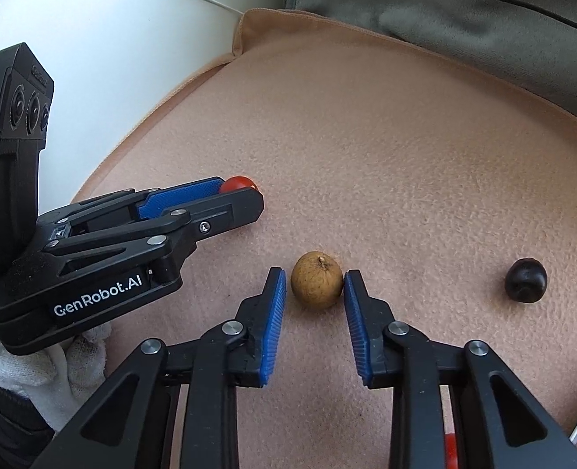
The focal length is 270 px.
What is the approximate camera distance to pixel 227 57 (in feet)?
0.84

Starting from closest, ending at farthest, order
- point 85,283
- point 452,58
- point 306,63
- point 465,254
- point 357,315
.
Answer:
point 85,283
point 357,315
point 465,254
point 452,58
point 306,63

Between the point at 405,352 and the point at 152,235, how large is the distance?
9.4cm

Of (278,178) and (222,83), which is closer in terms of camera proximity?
(278,178)

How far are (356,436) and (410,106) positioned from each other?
0.691 ft

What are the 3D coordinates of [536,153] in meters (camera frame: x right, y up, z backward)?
(0.175, 0.053, -0.123)

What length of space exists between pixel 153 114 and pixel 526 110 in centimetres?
35.2

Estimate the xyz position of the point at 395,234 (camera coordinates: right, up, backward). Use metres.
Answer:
(0.056, -0.001, -0.135)

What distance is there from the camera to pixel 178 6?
0.18m

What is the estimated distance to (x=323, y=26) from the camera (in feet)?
0.71

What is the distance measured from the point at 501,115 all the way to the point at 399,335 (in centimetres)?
18.8

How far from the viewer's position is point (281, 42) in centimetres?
24.0

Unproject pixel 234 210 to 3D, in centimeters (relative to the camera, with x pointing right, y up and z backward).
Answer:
(-2.7, 1.2, -13.2)

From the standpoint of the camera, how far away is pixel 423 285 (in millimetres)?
120

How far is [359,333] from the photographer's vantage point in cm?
8.0

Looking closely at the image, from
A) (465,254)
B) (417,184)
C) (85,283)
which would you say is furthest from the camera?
(417,184)

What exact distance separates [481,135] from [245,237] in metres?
0.17

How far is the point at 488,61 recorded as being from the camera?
138mm

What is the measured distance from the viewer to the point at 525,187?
120 mm

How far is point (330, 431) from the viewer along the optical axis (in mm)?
100

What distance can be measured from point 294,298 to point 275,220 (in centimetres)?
4.7

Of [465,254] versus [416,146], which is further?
[416,146]

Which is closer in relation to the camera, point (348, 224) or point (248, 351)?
point (248, 351)
